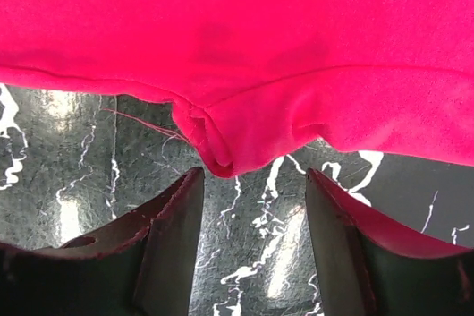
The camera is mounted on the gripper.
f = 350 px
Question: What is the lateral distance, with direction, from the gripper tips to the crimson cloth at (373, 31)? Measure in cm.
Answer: right: 4.7 centimeters

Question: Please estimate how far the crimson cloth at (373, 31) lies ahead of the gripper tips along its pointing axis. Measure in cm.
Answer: 3.5 centimeters

